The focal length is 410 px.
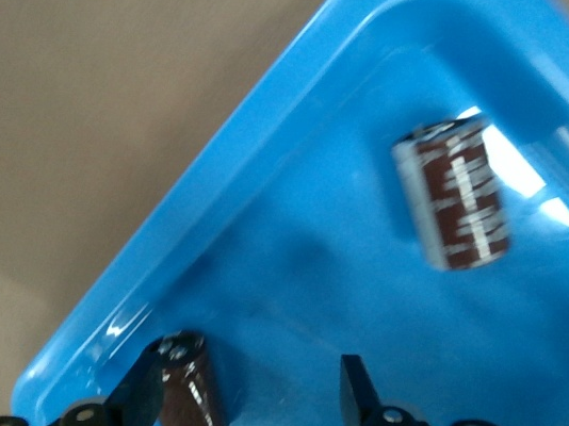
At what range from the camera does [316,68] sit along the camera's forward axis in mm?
122

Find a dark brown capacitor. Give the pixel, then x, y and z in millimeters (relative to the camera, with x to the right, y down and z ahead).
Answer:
(194, 409), at (-39, 84, 172)

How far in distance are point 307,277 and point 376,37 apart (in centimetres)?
9.4

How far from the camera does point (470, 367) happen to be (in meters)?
0.180

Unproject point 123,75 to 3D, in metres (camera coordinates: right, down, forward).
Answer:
(-0.062, -0.053, 0.160)

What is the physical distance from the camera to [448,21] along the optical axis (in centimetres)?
12.7

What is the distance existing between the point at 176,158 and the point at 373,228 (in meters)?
0.084

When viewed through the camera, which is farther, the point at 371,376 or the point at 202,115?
the point at 371,376

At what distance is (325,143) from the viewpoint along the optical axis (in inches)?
6.15

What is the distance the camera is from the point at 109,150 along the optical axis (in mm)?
169

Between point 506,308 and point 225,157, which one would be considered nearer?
point 225,157

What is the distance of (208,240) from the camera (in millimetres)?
168

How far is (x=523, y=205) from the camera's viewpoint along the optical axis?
15.8 cm

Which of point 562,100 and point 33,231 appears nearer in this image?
point 562,100

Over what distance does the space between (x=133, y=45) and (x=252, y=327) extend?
125mm

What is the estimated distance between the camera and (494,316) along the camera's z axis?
172 mm

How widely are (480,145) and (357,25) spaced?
0.173 ft

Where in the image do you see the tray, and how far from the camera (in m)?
(252, 150), 0.131 m

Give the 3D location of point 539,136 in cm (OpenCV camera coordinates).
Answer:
(8.7, -2.6, 14.3)
